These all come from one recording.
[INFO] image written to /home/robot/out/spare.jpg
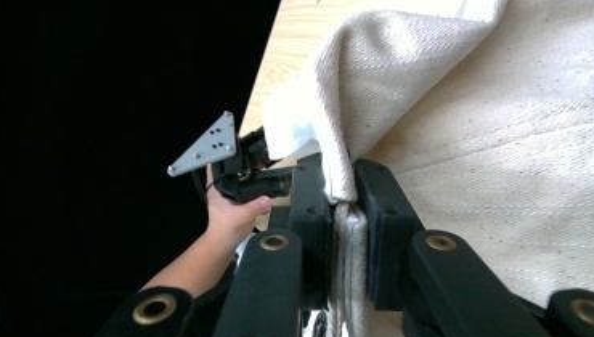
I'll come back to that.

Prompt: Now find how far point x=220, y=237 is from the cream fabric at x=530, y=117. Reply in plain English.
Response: Estimated: 0.360m.

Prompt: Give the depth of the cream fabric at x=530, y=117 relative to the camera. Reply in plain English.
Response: About 0.148m from the camera.

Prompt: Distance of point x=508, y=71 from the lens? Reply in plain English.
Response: Looks like 0.157m.

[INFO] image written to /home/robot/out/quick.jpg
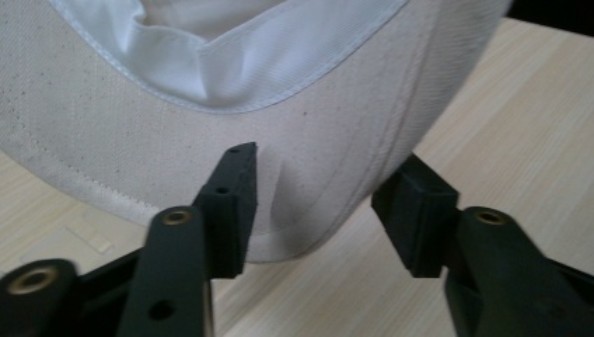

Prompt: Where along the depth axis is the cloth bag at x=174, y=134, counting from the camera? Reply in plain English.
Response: I'd estimate 0.163m.

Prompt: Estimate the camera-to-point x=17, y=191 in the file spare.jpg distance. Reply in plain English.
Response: It's about 0.951m away.

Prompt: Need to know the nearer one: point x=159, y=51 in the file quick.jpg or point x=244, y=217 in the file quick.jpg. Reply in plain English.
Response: Point x=244, y=217 in the file quick.jpg is the nearer one.

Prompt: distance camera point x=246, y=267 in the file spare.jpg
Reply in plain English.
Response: Looks like 0.066m.

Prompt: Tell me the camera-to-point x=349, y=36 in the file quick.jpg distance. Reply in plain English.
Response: It's 0.099m away.

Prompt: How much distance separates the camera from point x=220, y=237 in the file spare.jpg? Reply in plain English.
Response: Roughly 0.431m.

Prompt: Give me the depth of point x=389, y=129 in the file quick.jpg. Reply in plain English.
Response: Maybe 0.085m.

